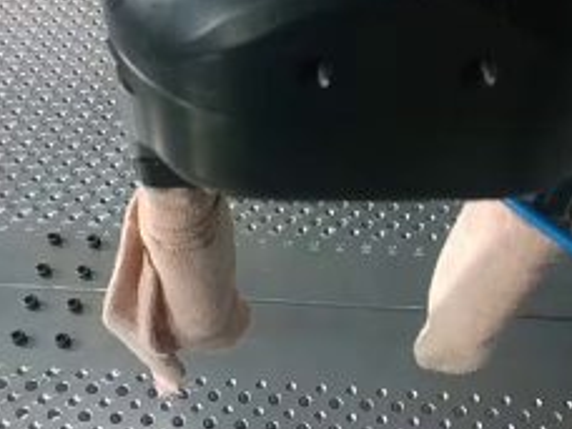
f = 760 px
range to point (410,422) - 0.476 m
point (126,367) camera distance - 0.505 m
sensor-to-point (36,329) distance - 0.527 m
